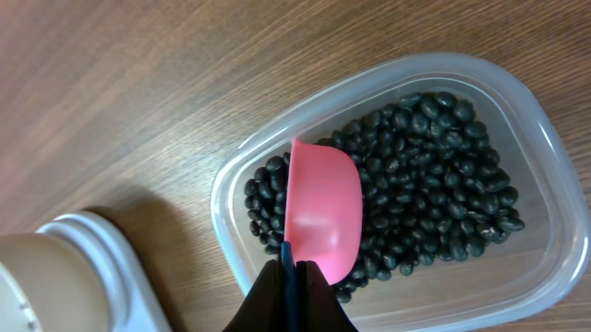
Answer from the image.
Q: checking depth order, the point at (248, 40) or the point at (509, 251) nearer the camera?
A: The point at (509, 251).
Q: Along the viewing direction, how far away is the point at (532, 288)? (in mm)
A: ~116 mm.
Q: From the viewpoint of this shot, is the point at (400, 77) under 60 mm away?
A: No.
Q: The point at (467, 239) and the point at (536, 138): which of them is farther from the lens?
A: The point at (467, 239).
Q: Range to the point at (428, 93)? (in mm)
A: ~153 mm.
